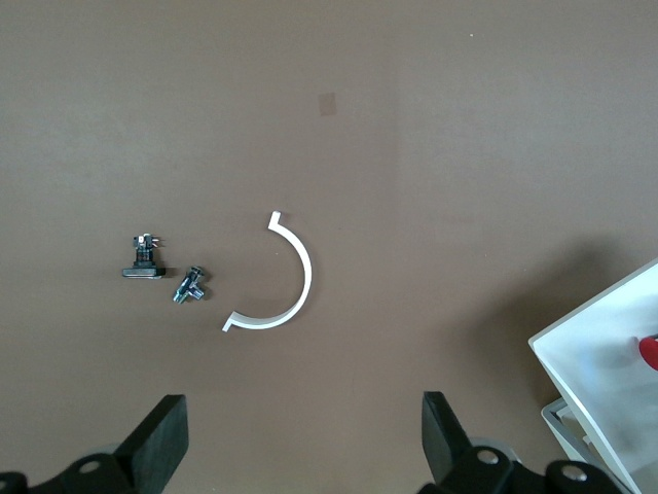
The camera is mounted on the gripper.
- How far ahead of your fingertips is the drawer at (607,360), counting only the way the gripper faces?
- 27.7 centimetres
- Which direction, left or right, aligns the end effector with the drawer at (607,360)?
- right
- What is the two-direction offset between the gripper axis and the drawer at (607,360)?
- right by 32.1 centimetres, down by 8.6 centimetres
